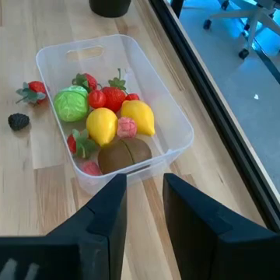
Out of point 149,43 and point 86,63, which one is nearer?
point 86,63

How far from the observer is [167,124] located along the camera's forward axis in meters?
0.352

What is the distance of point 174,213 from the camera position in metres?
0.089

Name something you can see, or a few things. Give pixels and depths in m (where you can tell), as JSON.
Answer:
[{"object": "dark berry", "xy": [19, 120], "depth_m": 0.327}, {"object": "clear tupperware", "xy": [174, 128]}, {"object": "strawberry", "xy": [32, 93], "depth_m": 0.345}, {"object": "brown kiwi", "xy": [124, 152], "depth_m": 0.303}]

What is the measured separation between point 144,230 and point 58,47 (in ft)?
0.881

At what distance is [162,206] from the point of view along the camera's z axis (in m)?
0.318

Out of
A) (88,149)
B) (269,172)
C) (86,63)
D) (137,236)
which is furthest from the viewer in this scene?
(269,172)

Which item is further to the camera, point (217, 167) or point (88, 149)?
point (217, 167)

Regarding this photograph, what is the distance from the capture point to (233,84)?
172.3 cm

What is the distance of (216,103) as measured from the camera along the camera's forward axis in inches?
16.10

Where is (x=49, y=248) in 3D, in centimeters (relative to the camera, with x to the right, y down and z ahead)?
(-1.3, 1.5, 3.4)

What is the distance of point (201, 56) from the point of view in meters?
1.829

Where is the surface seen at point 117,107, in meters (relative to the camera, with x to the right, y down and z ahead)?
(-0.033, -0.046, 0.358)

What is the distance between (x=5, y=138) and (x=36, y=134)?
0.041 meters

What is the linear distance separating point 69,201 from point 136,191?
3.30 inches

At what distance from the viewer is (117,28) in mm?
488

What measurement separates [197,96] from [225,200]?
177 millimetres

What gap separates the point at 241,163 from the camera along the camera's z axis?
360 millimetres
